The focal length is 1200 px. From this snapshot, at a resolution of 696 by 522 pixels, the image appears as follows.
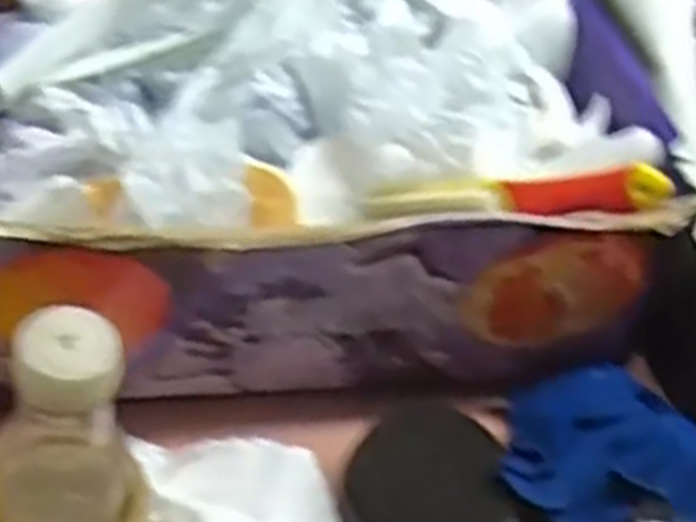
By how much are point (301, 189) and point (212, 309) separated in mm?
101

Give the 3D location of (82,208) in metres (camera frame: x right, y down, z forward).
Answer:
(-0.137, -0.027, 0.609)

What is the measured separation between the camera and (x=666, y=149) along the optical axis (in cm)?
66.0

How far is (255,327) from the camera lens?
64.0 centimetres

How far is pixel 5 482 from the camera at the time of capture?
52.1 centimetres

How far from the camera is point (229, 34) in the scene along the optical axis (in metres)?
0.688

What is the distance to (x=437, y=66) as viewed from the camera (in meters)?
0.720

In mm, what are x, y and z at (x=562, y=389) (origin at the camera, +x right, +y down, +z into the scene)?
(119, 72, 683)

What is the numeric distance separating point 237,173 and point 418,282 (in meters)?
0.111

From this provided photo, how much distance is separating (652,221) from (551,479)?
0.472 feet

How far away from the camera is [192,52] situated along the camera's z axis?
27.76 inches

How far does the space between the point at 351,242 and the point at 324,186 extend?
0.272ft

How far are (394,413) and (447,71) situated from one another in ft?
0.678

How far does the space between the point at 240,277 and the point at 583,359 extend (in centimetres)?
23.2

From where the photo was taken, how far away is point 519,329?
68.3 cm

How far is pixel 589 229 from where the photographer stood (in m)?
0.631

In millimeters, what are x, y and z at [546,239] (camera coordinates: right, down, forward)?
(102, -11, 636)

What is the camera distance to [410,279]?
0.636 m
